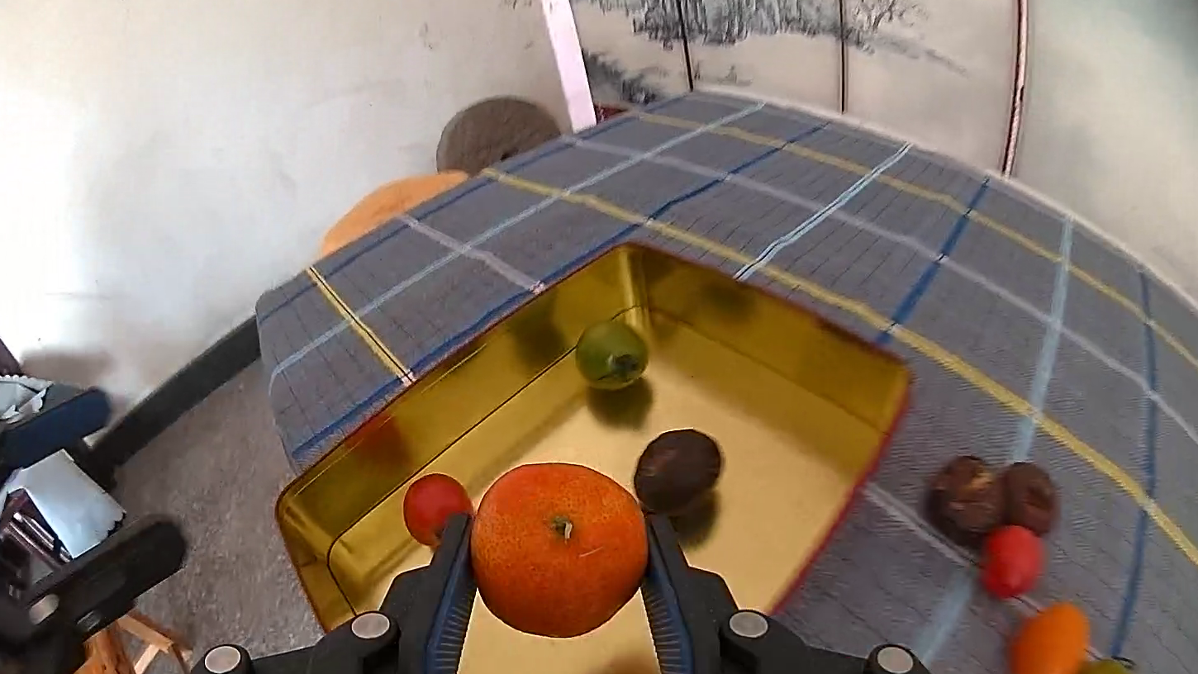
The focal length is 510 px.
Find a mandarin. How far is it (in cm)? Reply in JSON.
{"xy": [559, 550], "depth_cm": 9.2}
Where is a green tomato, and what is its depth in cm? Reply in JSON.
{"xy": [613, 354], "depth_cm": 24.2}
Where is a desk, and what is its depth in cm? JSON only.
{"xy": [975, 301], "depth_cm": 25.0}
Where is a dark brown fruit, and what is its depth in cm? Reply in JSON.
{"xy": [679, 467], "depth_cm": 19.3}
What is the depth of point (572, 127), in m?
1.75
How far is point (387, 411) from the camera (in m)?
0.22
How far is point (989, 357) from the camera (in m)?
0.22
